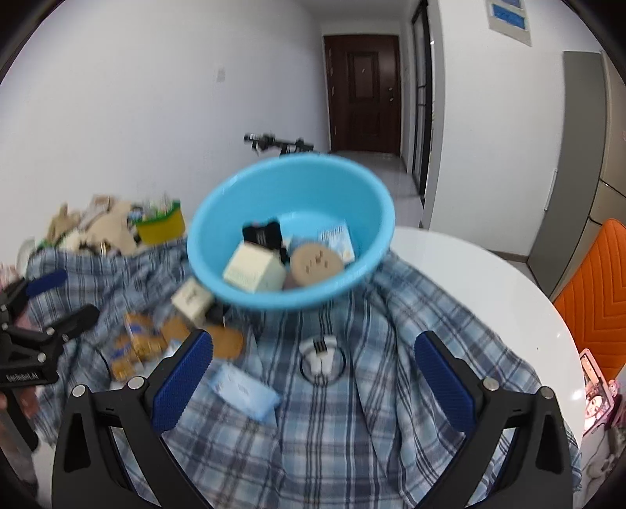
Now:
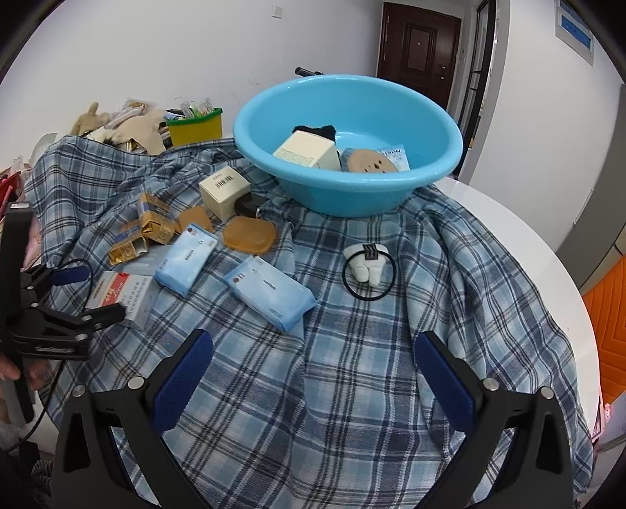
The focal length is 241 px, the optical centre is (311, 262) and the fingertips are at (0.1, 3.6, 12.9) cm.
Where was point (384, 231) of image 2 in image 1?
[333, 319]
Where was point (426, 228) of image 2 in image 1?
[373, 305]
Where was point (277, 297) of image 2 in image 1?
[250, 400]
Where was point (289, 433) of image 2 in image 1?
[277, 493]
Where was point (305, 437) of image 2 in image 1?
[287, 494]
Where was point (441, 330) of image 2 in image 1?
[390, 399]
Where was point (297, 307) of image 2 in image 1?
[266, 405]
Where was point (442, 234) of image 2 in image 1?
[388, 308]
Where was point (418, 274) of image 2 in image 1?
[363, 358]
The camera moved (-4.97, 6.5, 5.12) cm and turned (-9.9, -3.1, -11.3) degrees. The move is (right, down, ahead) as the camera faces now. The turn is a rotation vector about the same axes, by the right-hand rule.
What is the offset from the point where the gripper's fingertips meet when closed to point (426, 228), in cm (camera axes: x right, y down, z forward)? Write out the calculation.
Same point in image 1: (373, 305)
Lens distortion: too large to triangulate
Depth ≈ 29.0 cm
Right of the camera ≈ 15.1 cm
Down from the camera ≈ -4.5 cm
Offset = (right, down, depth) - fingertips = (15.1, -4.5, 29.0) - (0.1, 3.6, 12.9) = (15.0, -8.1, 16.1) cm
Between the fingers? no
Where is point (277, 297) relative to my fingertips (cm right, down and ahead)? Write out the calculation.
Same point in image 1: (250, 400)
Lens distortion: too large to triangulate
Depth ≈ 20.6 cm
Right of the camera = (x - centre x) × depth / focal length = (277 - 311) × 20.6 / 241 = -2.9 cm
Down from the camera = (y - centre y) × depth / focal length = (297 - 262) × 20.6 / 241 = 3.0 cm
Offset = (right, down, depth) - fingertips = (-2.9, 3.0, 20.6) - (0.1, 3.6, 12.9) = (-3.0, -0.6, 7.7) cm
Between the fingers? no
